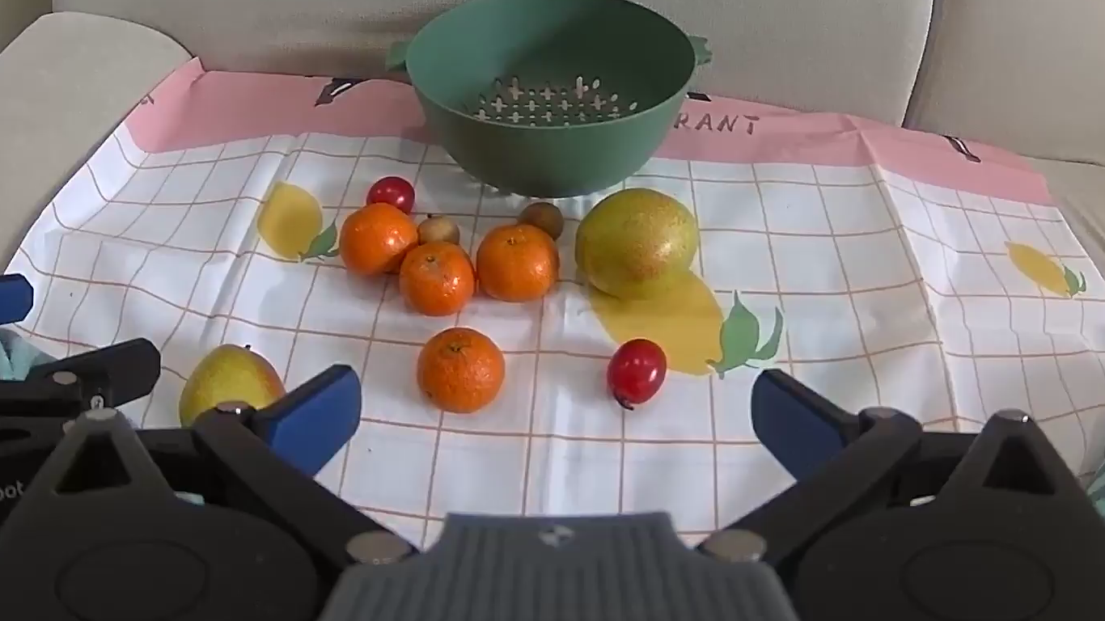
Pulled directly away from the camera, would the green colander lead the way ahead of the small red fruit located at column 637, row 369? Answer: yes
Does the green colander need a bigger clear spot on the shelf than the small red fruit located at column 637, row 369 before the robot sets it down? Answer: yes
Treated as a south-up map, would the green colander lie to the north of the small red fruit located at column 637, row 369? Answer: no
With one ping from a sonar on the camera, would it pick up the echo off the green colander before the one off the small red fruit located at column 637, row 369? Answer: no
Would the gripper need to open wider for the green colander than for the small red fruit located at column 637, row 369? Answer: yes
